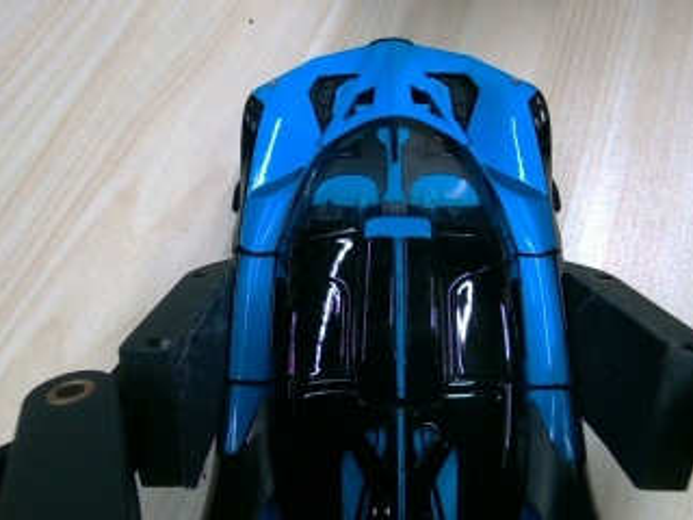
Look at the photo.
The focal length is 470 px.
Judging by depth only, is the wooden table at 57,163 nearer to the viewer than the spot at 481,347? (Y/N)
N
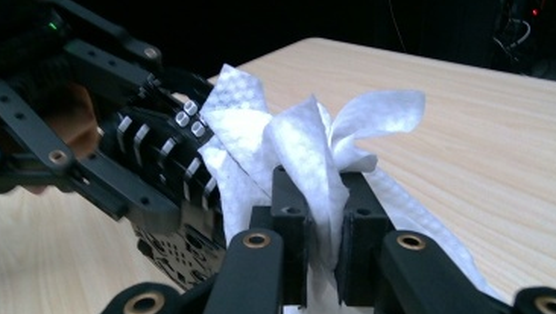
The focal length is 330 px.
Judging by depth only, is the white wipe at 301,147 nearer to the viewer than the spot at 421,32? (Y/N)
Y
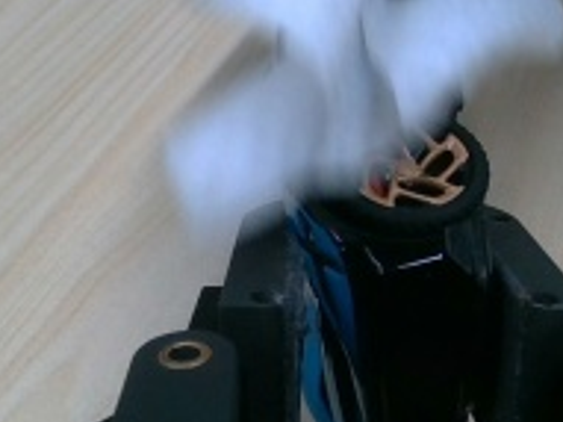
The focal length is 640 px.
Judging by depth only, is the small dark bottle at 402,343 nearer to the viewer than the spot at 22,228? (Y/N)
Y
